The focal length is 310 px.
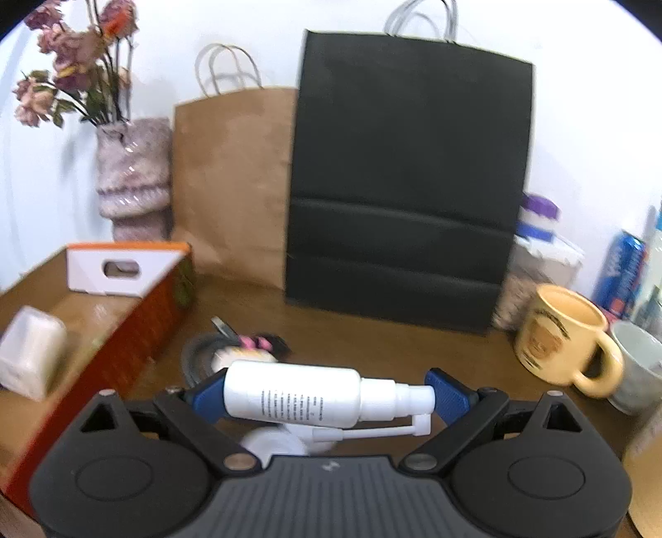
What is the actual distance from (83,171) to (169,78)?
1.075 feet

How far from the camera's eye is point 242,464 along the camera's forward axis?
0.06 metres

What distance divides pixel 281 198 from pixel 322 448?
0.30m

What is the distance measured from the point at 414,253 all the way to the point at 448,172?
0.10 meters

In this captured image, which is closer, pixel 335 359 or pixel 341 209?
pixel 335 359

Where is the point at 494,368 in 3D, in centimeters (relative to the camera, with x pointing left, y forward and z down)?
(-17.1, 28.9, 7.5)

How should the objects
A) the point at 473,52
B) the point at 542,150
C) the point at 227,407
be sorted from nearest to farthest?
the point at 227,407, the point at 473,52, the point at 542,150

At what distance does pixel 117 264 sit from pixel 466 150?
1.475 ft

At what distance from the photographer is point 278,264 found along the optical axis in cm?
40.0

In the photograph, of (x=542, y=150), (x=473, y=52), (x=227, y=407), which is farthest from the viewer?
(x=542, y=150)

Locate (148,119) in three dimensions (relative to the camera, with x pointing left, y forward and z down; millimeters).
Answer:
(267, 330, -259)

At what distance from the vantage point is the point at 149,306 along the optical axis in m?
0.24

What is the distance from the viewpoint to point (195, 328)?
12.41 inches

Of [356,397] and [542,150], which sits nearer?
[356,397]

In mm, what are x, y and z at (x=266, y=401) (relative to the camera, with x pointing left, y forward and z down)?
(24, 104, 37)

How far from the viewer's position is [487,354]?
311 mm

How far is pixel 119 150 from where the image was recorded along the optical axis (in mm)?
324

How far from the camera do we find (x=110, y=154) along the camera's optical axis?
0.32m

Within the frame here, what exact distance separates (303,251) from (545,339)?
28.4cm

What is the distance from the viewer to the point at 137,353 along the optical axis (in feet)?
0.73

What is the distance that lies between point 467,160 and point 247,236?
0.29 metres

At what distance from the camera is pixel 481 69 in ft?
0.74
